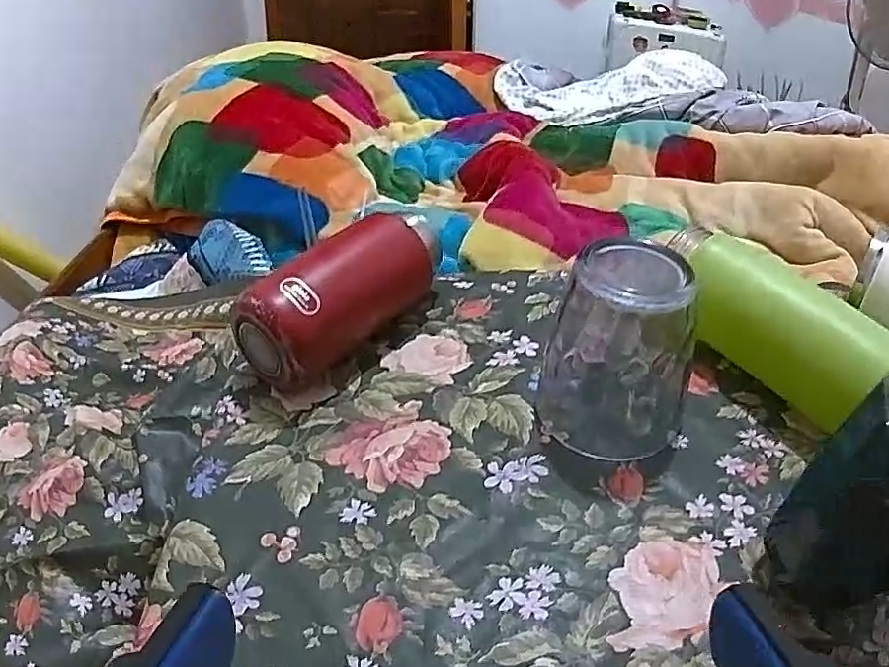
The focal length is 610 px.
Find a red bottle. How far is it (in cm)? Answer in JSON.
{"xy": [314, 309], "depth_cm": 28.6}
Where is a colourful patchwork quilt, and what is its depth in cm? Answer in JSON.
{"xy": [286, 139], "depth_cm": 64.0}
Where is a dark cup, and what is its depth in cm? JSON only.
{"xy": [836, 541], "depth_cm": 17.4}
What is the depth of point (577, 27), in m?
1.782
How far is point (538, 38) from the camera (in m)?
1.822
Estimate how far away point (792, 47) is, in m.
1.696
